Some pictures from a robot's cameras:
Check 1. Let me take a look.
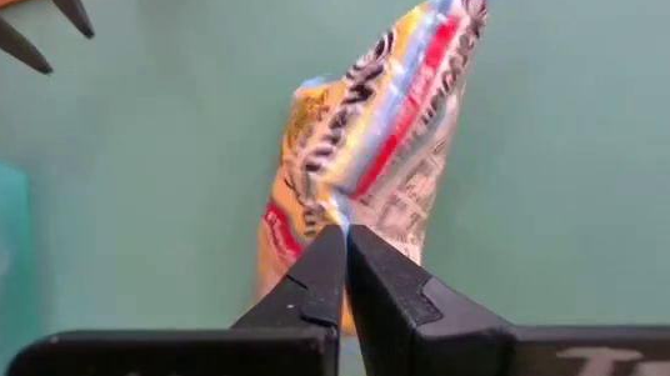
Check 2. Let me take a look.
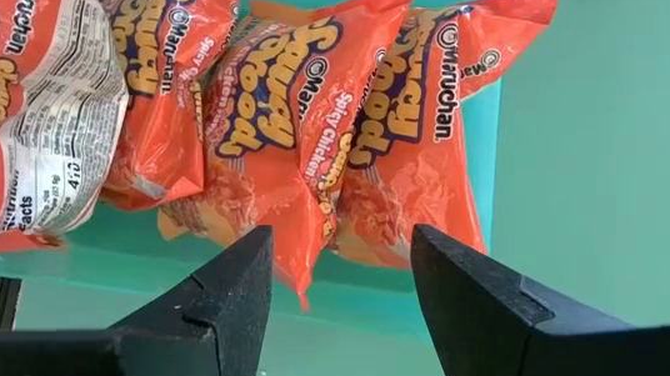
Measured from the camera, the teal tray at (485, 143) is 18.5 centimeters away.
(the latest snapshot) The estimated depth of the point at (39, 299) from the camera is 25.4 centimeters.
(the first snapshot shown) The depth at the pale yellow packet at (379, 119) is 12.7 centimeters.
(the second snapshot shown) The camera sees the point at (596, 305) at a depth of 23.6 centimeters.
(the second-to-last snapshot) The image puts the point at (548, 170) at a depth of 18.1 centimeters.
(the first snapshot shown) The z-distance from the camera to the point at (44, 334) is 25.5 centimeters.
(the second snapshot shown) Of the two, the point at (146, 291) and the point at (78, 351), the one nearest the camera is the point at (78, 351).
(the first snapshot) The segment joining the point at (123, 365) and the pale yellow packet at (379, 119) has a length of 10.5 centimeters.
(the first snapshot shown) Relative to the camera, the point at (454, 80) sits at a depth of 13.4 centimeters.
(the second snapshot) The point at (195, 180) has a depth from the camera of 19.3 centimeters.
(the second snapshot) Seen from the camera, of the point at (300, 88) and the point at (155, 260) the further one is the point at (155, 260).
